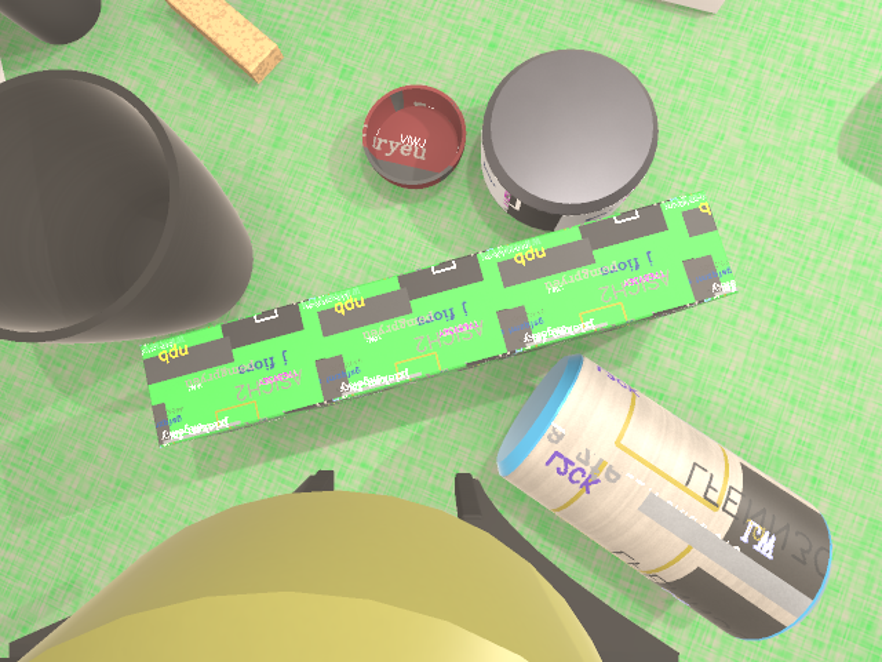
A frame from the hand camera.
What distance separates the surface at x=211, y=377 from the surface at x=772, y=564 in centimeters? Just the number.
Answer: 22.2
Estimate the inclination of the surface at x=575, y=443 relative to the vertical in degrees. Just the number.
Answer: 85
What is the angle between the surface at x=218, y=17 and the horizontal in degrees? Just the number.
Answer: 0
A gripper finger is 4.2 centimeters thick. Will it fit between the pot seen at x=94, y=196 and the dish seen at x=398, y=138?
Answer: Yes.
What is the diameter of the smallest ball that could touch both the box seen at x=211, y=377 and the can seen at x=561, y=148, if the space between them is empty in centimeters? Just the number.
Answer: 1.5
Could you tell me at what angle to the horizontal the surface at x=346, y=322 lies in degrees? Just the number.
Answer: 0
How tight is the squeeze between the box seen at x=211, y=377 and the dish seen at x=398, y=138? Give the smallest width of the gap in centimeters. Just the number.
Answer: 5.8
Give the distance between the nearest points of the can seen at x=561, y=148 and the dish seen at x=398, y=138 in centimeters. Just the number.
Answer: 0.8
